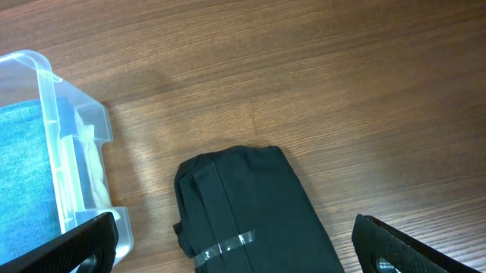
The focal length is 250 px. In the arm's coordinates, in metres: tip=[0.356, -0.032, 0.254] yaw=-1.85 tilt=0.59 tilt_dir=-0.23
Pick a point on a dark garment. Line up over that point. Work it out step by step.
Dark garment: pixel (240, 192)
Spot straight below the gripper: (247, 190)
Gap right in the picture ≈ -0.008 m
Gap up in the picture ≈ -0.003 m
Picture right, in the arm's axes = (cos(yaw), sin(yaw)) = (cos(-1.85), sin(-1.85)) = (-0.276, -0.961)
Picture up, in the arm's axes = (-sin(yaw), cos(yaw)) = (0.961, -0.276)
Move = gap right · picture right + gap up · picture up = -0.008 · (-0.276, -0.961) + (-0.003) · (0.961, -0.276) = (-0.001, 0.009) m
Goal = tip + move = (0.356, -0.032) + (-0.001, 0.009) = (0.355, -0.023) m
Distance to move = √((-0.001)² + 0.009²) = 0.009 m
Lined up before moving (within 0.02 m)? 0.009 < 0.02, so yes
